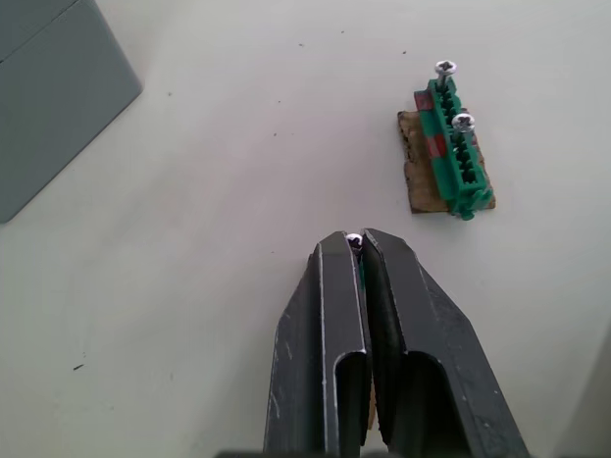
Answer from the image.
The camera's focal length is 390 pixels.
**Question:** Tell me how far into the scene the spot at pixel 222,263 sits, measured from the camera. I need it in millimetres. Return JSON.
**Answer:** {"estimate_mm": 124}

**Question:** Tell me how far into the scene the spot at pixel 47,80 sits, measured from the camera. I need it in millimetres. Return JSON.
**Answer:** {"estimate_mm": 116}

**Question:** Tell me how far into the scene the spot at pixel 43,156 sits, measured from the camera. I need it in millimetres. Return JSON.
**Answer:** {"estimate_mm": 129}

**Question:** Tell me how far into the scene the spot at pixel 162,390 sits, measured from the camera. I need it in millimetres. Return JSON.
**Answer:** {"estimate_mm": 109}

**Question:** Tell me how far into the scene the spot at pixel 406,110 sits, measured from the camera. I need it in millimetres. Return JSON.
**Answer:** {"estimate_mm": 150}

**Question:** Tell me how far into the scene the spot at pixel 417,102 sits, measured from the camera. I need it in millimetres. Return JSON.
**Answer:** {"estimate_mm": 138}

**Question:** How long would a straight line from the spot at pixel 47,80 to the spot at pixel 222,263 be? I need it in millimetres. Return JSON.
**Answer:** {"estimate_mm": 79}

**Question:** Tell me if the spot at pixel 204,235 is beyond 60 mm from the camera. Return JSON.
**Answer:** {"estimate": true}

